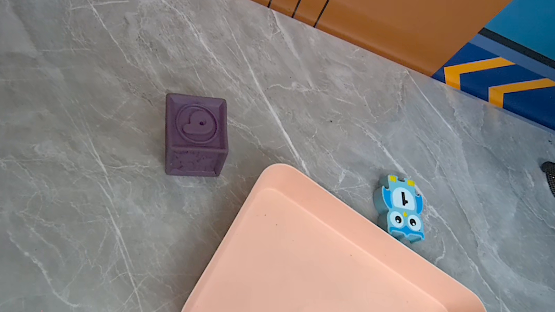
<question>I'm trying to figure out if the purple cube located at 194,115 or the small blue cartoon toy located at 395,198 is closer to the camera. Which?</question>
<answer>The purple cube</answer>
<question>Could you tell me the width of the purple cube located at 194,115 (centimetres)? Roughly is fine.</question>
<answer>5cm</answer>
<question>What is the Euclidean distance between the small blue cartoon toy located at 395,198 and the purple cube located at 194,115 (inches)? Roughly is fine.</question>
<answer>9in</answer>
